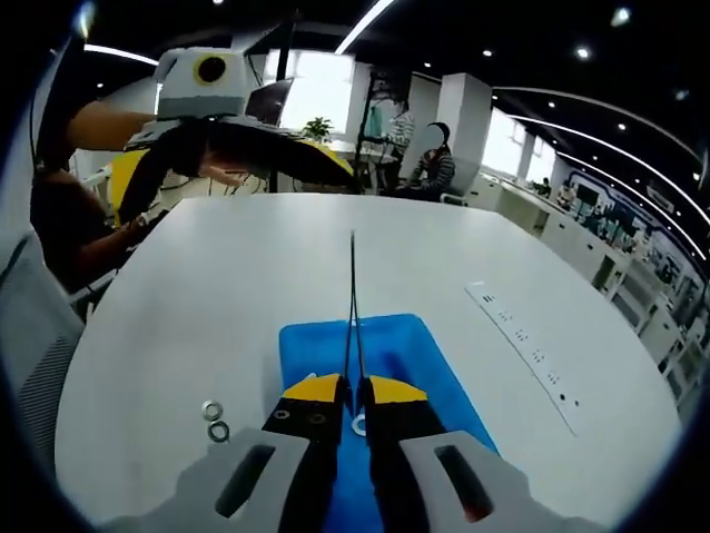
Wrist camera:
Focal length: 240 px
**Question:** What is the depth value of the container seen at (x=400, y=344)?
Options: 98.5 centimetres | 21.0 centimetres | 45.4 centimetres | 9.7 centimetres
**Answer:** 21.0 centimetres

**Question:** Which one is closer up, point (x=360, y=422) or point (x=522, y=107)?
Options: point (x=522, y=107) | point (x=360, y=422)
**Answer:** point (x=360, y=422)

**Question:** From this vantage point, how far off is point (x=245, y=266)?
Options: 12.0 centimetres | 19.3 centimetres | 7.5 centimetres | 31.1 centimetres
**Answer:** 31.1 centimetres

